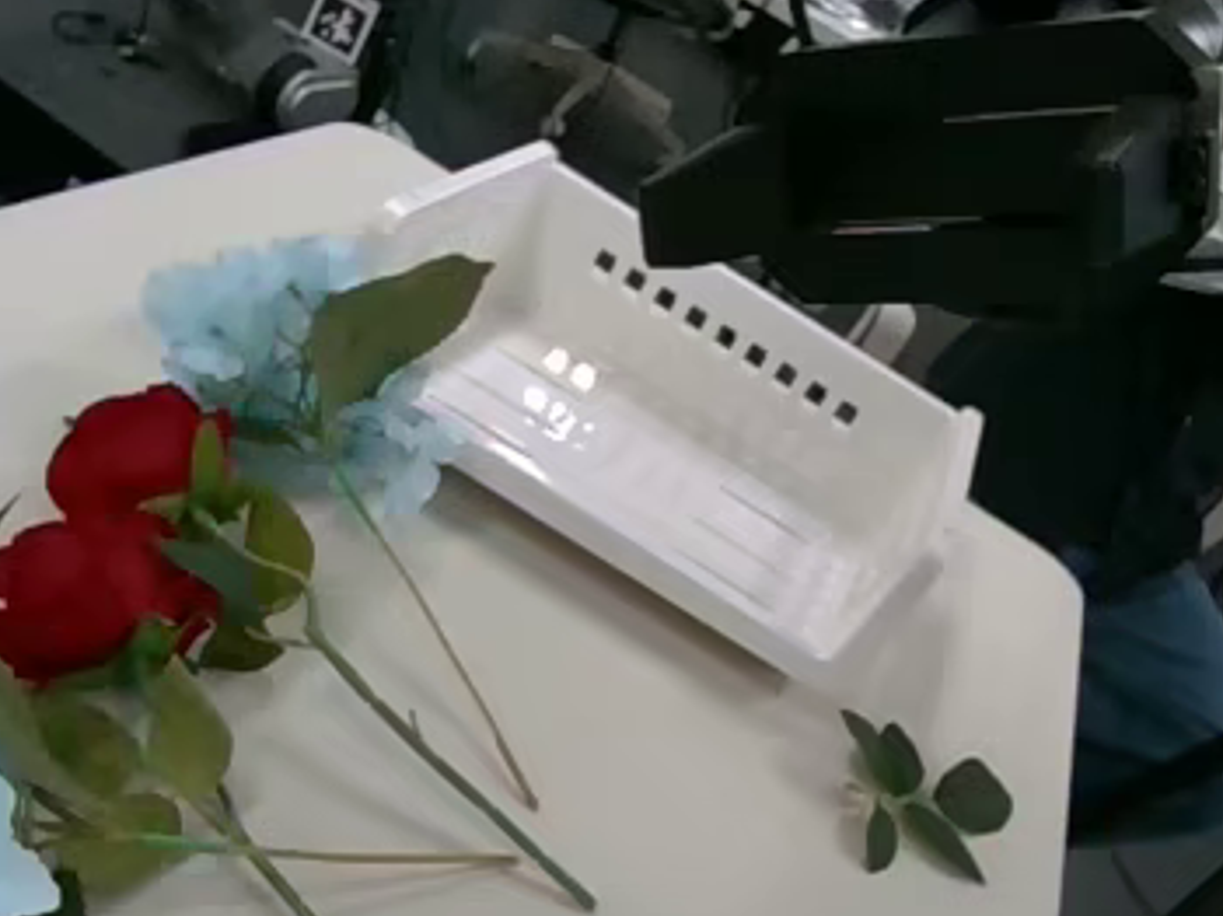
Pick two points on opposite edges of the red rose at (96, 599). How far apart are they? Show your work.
Real span ≈ 5.6 cm
Endpoints: (78, 524), (111, 660)
Span in the image = √((111 - 78)² + (660 - 524)²) = 140 px
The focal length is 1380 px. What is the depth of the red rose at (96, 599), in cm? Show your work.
Distance = focal length · real span / span in the image = 1380 · 5.6 / 140 = 55.2 cm
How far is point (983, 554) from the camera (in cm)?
107.6
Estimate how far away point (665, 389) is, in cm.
98.3
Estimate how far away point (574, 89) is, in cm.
386.0
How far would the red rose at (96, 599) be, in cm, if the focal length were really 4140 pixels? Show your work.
Distance = focal length · real span / span in the image = 4140 · 5.6 / 140 = 165.6 cm
